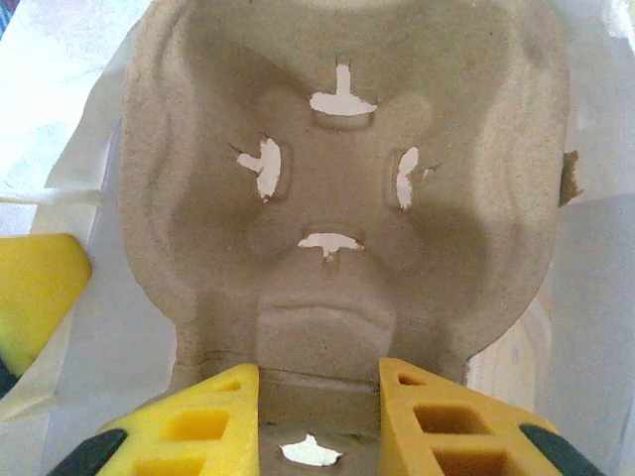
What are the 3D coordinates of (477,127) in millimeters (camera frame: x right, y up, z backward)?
(42, 28, -98)

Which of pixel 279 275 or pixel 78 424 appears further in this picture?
pixel 78 424

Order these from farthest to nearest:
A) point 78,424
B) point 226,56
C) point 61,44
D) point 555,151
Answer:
point 61,44 → point 78,424 → point 226,56 → point 555,151

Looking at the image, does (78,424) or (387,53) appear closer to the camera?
(387,53)

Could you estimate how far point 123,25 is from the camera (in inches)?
16.52

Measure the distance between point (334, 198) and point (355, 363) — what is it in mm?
62

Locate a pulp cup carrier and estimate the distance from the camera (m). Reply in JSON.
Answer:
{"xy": [337, 149], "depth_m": 0.135}

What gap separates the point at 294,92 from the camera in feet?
0.420

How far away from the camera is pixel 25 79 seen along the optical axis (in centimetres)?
44.0

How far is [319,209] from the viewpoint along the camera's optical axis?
0.445 ft

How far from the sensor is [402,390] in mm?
75

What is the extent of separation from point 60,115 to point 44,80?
48 millimetres

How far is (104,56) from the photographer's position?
1.384 ft

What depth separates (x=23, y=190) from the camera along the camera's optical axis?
43.0cm

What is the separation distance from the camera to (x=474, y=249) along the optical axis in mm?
98

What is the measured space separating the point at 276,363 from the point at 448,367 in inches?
1.59

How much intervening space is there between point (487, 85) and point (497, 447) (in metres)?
0.082

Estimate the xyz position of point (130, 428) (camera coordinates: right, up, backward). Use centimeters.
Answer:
(-3.0, -3.1, -6.3)
